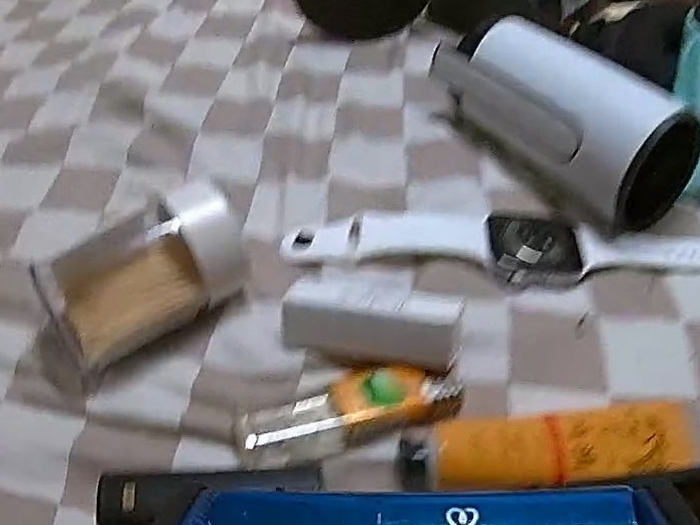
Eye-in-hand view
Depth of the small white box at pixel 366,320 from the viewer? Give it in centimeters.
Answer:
The depth is 22.0 cm.
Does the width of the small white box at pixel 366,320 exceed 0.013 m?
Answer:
Yes
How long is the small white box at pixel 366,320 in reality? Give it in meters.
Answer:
I'd put the small white box at pixel 366,320 at 0.066 m.
